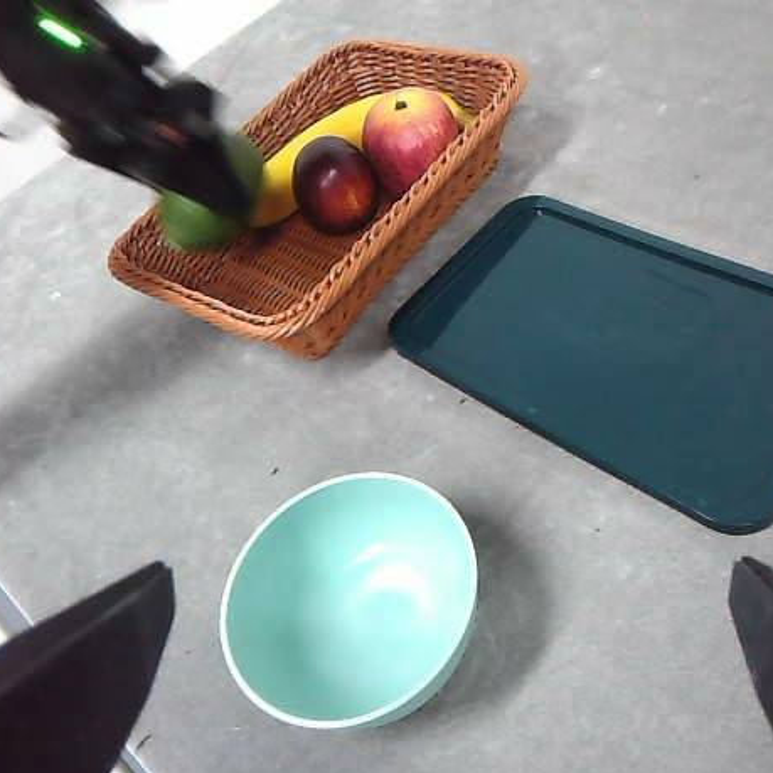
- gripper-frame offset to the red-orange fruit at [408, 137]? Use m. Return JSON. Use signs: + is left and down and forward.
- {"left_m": 0.029, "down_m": -0.053, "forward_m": 0.444}
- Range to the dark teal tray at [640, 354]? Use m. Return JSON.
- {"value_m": 0.447}
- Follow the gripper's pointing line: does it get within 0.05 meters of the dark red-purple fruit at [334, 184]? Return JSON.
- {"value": false}
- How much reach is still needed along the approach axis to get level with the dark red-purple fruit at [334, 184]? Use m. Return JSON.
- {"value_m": 0.439}
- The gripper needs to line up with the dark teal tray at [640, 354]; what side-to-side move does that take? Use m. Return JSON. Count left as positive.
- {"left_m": -0.111}
